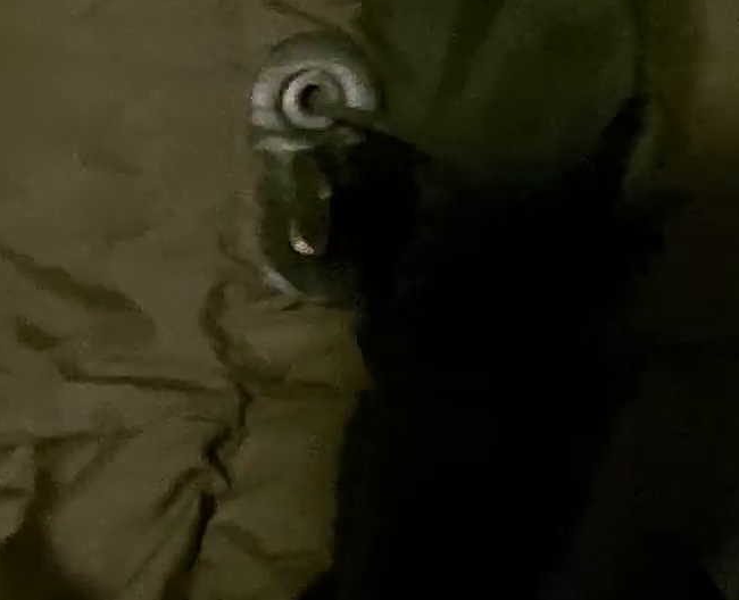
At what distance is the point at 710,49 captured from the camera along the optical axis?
82mm

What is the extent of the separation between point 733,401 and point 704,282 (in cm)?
1.7

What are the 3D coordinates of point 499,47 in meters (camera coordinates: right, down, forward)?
(0.019, -0.035, 0.092)

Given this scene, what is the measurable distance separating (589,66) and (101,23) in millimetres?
91

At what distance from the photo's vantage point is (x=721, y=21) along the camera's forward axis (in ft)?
0.264

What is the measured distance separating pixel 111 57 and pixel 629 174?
0.304 ft

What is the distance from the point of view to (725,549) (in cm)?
8.4

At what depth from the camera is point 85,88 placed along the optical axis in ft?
0.404

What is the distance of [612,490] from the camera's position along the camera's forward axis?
0.090m

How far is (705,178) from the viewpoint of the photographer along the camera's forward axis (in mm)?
83

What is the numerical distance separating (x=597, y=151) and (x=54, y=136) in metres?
0.102

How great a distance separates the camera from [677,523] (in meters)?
0.086

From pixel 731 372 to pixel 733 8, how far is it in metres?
0.048

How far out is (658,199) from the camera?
3.44 inches

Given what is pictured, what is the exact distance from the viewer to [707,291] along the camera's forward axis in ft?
0.274

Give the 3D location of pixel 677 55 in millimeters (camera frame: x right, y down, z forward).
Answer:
(43, -32, 85)

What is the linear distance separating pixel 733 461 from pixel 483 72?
0.208ft

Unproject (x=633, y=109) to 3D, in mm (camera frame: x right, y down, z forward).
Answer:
(37, -25, 88)
